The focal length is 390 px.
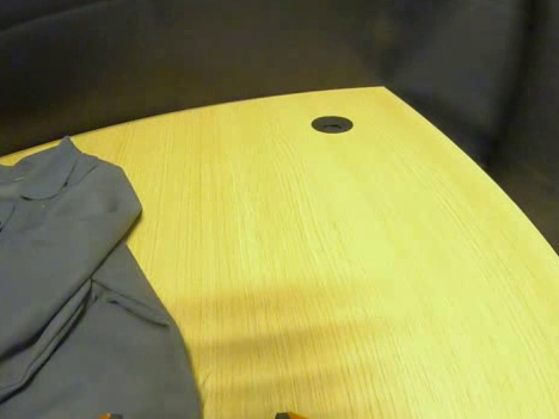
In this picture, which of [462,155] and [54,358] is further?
[462,155]

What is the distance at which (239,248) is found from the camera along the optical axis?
318 millimetres

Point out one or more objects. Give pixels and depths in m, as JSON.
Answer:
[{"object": "shirt", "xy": [41, 297], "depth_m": 0.235}]

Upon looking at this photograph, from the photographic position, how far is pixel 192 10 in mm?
434

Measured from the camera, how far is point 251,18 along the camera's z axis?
0.465 metres

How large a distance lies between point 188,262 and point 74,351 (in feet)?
0.407

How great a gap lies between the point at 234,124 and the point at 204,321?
1.128 feet

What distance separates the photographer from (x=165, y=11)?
1.393 feet

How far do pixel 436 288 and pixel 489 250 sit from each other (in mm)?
75

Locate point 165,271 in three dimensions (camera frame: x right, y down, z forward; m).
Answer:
(-0.093, 0.058, 0.300)

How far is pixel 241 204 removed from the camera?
370 millimetres

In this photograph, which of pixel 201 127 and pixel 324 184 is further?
pixel 201 127

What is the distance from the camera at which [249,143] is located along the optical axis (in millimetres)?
470

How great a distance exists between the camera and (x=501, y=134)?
0.565m

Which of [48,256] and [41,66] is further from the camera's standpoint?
[41,66]

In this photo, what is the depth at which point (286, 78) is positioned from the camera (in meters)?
0.564

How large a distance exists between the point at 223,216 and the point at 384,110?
1.052 feet

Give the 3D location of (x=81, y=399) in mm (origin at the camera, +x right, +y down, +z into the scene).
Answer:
(-125, 142, 198)
